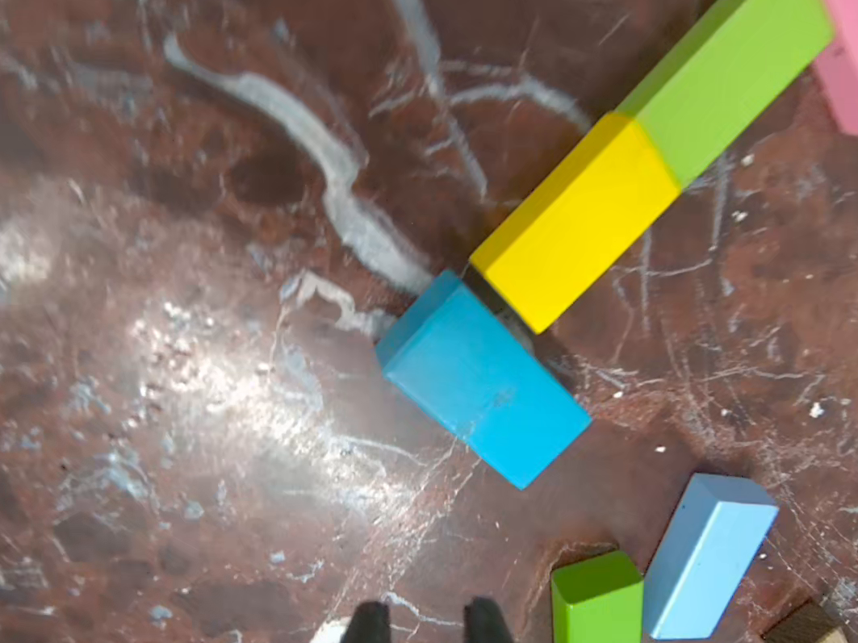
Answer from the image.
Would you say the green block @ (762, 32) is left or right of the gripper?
right
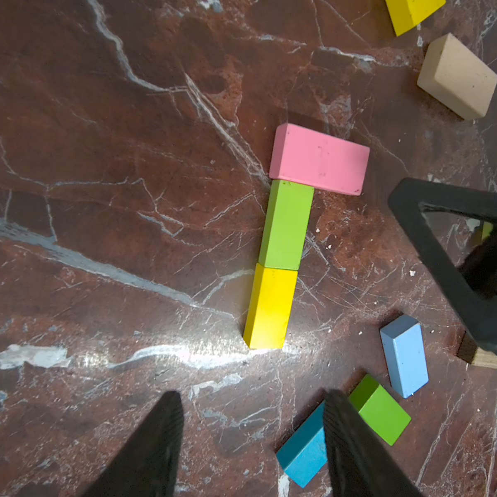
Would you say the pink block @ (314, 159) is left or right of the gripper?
right
